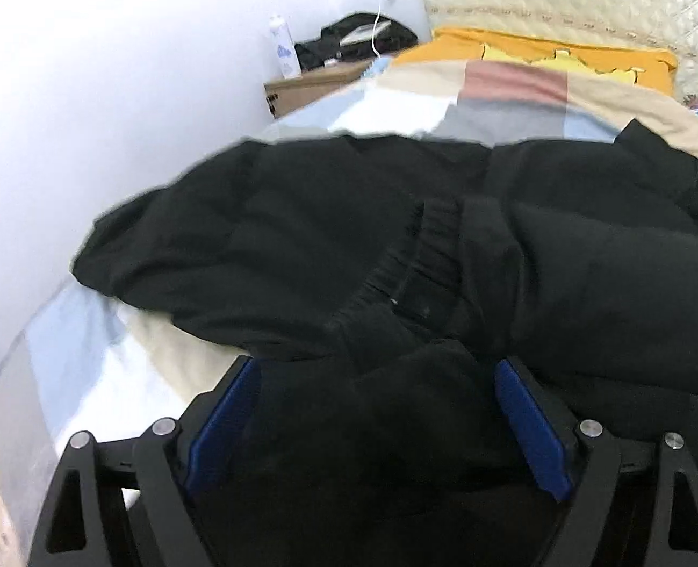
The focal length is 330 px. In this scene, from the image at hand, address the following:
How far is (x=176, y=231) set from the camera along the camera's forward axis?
10.44 inches

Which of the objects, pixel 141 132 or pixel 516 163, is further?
pixel 141 132

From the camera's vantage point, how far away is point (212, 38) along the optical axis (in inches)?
29.92

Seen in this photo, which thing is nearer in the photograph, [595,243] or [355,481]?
[595,243]

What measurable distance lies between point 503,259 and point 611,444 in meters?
0.082

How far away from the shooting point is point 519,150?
0.748 feet

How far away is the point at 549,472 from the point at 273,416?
12.5 centimetres

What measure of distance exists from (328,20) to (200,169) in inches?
45.55

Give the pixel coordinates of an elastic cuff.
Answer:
[412,259]

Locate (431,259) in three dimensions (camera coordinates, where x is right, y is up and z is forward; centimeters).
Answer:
(3.5, 1.0, 13.7)

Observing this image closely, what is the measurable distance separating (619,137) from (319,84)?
80.6 cm

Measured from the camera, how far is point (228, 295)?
21.5 cm

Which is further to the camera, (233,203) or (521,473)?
(233,203)

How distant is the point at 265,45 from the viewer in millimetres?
893

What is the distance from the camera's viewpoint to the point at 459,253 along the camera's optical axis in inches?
5.20

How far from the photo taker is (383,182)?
22.0cm

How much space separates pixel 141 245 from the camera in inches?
11.09

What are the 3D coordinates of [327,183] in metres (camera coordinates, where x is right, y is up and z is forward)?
(-0.016, 0.070, 0.224)
